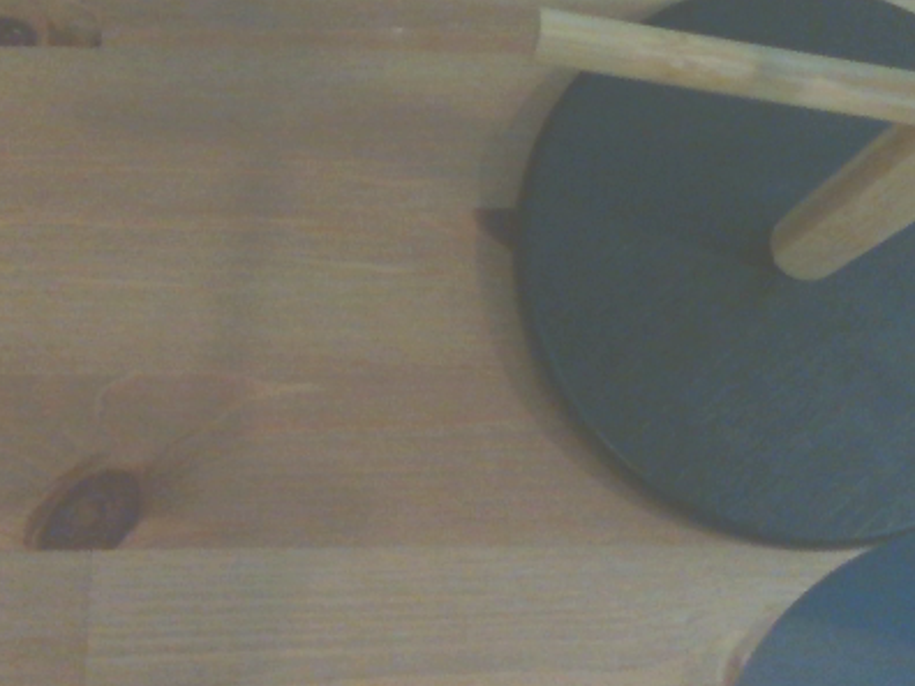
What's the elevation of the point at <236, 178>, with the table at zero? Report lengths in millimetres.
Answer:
0 millimeters.
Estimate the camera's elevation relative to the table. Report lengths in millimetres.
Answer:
382 millimeters.
